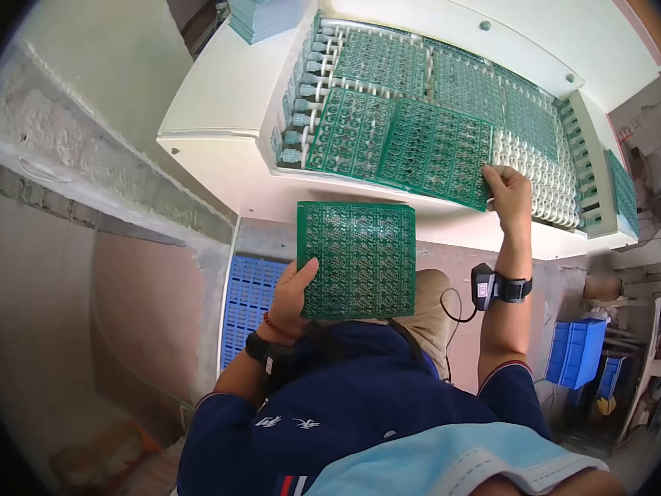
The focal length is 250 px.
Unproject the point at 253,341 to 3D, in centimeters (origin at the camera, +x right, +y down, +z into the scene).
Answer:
(-11.7, 14.2, 35.3)

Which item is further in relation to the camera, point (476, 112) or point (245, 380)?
point (476, 112)

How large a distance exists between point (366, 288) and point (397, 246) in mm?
76

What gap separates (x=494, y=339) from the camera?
31.8 cm

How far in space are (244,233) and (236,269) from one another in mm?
187

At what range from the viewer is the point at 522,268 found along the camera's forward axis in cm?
28.0

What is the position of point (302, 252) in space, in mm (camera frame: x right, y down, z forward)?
(-39, 7, 352)

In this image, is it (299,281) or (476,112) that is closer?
(299,281)

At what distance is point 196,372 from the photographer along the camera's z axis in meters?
1.116

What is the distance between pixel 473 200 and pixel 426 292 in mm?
396

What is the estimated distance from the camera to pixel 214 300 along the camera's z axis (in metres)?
1.210

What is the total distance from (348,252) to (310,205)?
84mm

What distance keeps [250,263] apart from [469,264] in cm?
116.4

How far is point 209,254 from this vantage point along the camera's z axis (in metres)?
1.217

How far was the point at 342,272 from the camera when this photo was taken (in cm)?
35.2

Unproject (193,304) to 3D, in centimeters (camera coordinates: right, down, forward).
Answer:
(-71.5, 29.9, 116.7)

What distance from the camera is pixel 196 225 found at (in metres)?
0.831

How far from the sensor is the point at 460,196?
0.323 m

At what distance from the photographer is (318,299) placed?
1.145 feet

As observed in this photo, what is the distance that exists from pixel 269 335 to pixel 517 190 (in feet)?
1.331
